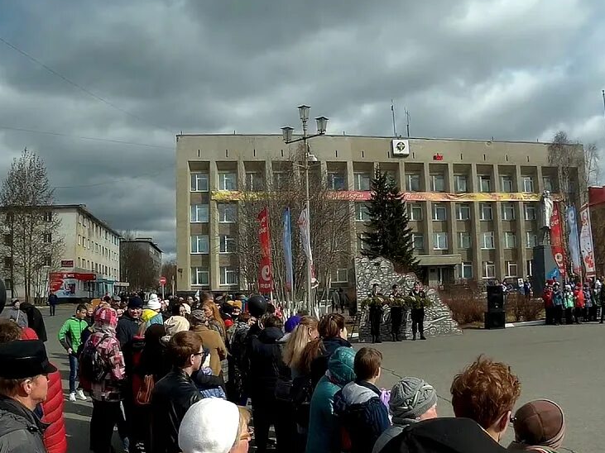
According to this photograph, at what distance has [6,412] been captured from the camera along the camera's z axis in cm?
269

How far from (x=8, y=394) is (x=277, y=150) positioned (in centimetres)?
5661

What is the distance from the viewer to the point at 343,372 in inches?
170

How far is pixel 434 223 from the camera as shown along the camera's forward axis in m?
66.3

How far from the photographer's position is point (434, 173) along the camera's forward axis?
219ft

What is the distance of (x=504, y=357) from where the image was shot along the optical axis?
49.5 ft

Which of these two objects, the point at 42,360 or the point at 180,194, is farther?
the point at 180,194

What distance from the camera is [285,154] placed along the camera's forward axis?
55100 millimetres

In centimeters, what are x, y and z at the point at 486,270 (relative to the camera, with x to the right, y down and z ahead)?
(1988, 488, 6713)

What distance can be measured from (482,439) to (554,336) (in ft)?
66.2

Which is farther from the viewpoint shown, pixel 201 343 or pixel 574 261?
pixel 574 261

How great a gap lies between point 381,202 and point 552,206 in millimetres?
16663

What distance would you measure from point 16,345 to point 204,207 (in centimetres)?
5664

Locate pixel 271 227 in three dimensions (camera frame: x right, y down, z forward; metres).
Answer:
(-1.74, 0.08, 33.43)

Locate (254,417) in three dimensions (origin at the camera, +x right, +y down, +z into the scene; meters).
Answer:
(-0.60, 2.40, 7.40)

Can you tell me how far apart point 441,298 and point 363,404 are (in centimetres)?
2357

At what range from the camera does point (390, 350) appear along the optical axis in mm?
18747

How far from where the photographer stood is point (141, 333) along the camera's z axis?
8420mm

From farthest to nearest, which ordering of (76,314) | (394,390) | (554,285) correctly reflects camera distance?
(554,285)
(76,314)
(394,390)

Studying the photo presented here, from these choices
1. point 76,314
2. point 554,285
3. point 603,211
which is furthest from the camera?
point 603,211

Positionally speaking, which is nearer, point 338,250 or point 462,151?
point 338,250

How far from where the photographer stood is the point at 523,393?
10.0 meters

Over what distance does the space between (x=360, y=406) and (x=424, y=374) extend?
9.63 m
